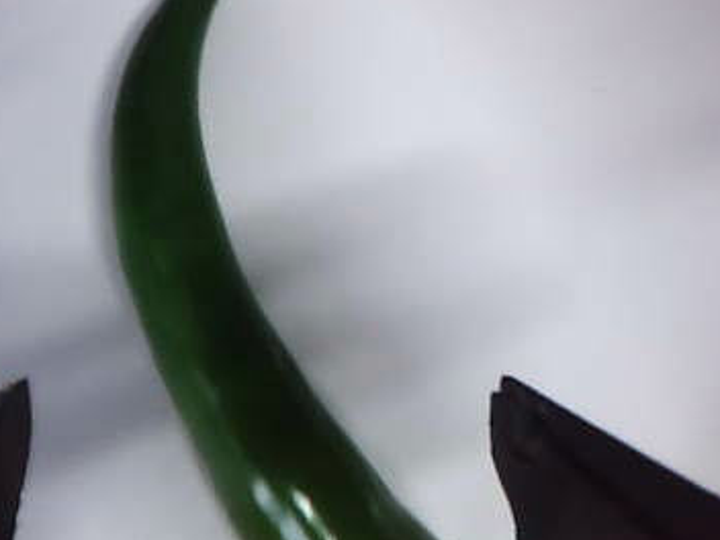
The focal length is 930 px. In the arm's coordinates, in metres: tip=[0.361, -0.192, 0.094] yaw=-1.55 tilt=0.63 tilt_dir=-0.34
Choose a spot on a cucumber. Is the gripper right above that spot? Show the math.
Cucumber: pixel (209, 287)
Going straight down, the gripper lands at: (206, 418)
Error right in the image ~ 0.002 m
Error up in the image ~ 0.025 m
Image right, in the arm's axes = (cos(yaw), sin(yaw)) = (cos(-1.55), sin(-1.55)) = (0.021, -1.000)
Image up, in the arm's axes = (-sin(yaw), cos(yaw)) = (1.000, 0.021)
Move = error right * image right + error up * image up = 0.002 * (0.021, -1.000) + 0.025 * (1.000, 0.021) = (0.025, -0.001) m
Goal = tip + move = (0.361, -0.192) + (0.025, -0.001) = (0.386, -0.193) m
Length of the move = sqrt(0.025**2 + (-0.001)**2) = 0.025 m
Lined up (within 0.02 m)? 0.025 >= 0.02, so no
